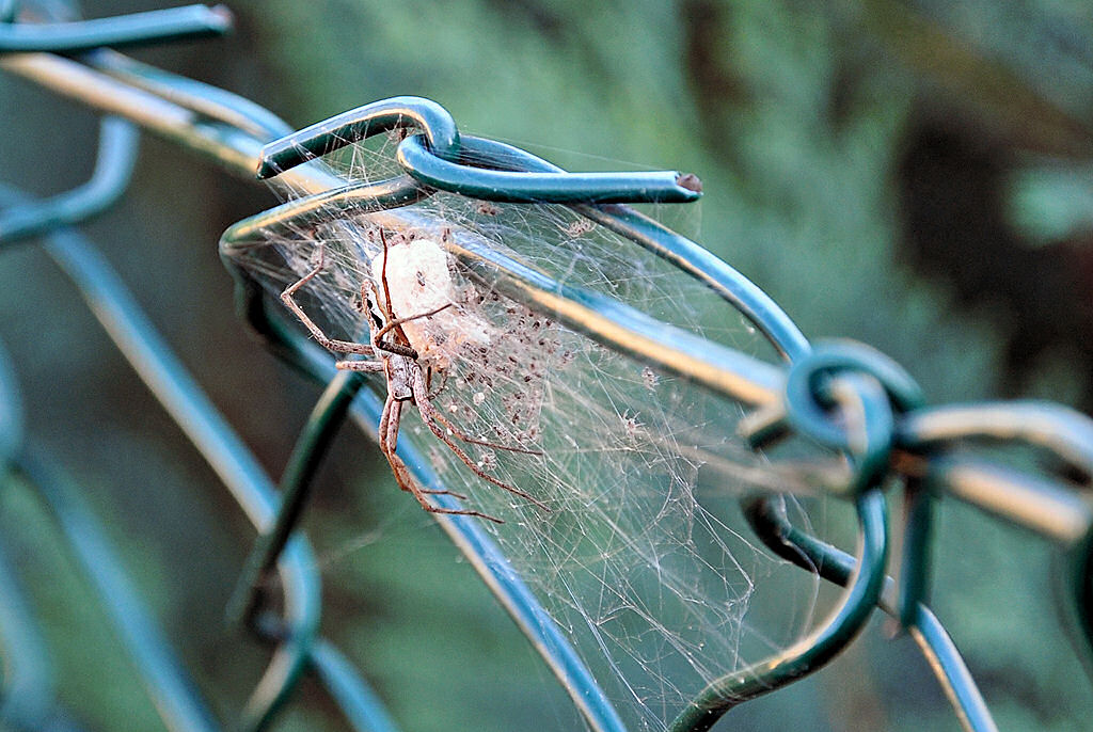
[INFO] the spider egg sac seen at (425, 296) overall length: 1.1cm
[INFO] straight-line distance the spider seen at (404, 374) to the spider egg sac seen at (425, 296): 1.2cm
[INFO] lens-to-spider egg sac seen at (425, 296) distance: 14.8cm
